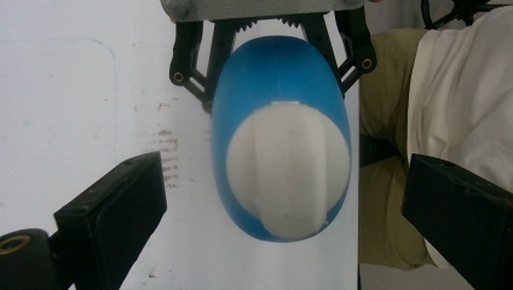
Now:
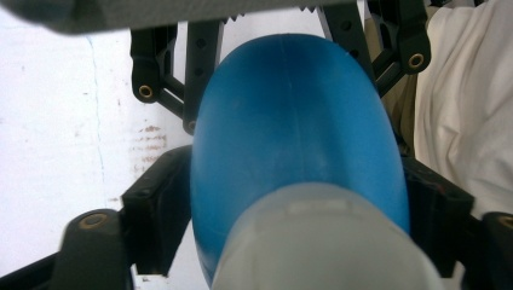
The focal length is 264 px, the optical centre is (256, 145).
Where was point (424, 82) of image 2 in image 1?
[415, 97]
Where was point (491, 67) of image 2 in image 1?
[474, 82]
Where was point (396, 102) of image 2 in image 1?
[390, 114]
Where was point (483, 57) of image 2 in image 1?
[467, 74]
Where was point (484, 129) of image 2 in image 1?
[470, 139]
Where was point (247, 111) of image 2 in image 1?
moved
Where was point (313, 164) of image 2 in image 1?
moved
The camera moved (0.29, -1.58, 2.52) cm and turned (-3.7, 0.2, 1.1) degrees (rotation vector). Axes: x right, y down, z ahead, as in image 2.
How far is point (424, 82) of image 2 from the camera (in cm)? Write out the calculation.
Same point in image 1: (415, 97)
Lens distortion: small
Without the rotation = (415, 97) rotated by (3.7, -0.2, -1.1) degrees = (415, 76)
Parallax in x = 415 - 424 = -9 px, too small to triangulate
Depth ≈ 34.8 cm
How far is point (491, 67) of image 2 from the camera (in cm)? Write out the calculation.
Same point in image 1: (474, 82)
Lens distortion: small
Without the rotation = (474, 82) rotated by (3.7, -0.2, -1.1) degrees = (475, 60)
Parallax in x = 475 - 491 = -16 px
Pixels from centre = 475 - 256 = 219 px
Depth = (focal length * move right - pixels from centre * move ahead) / parallax = (264 * 0.29 - 219 * 2.52) / (-16) = (76.56 - 551.88) / (-16) = -475.32 / (-16) = 29.7 cm
